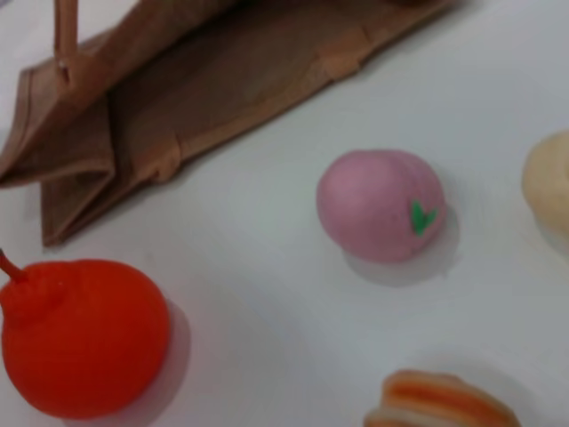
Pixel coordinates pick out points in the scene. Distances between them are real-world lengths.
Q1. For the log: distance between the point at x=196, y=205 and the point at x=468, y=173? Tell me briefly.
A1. Roughly 16.7 cm.

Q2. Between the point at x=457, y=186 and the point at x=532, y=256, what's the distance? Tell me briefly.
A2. The distance is about 5.4 cm.

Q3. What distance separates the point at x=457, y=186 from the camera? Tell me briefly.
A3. 28.8 cm or so.

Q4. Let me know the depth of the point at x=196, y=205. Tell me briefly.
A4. I'd estimate 34.7 cm.

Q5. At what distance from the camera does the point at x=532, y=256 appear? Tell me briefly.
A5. That's 25.6 cm.

